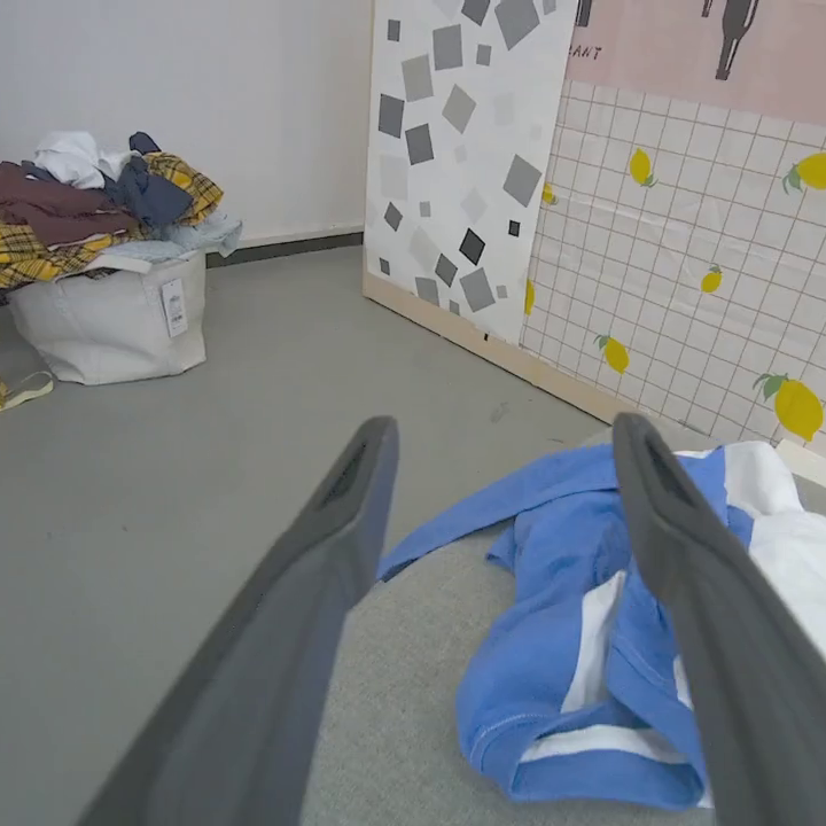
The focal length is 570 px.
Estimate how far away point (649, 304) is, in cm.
107.6
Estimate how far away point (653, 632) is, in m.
0.269
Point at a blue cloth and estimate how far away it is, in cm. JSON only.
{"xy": [574, 718], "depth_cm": 25.1}
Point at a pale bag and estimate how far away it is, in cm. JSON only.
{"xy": [110, 325], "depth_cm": 110.0}
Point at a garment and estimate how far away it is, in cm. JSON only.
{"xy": [69, 213], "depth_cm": 97.0}
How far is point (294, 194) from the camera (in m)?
1.814
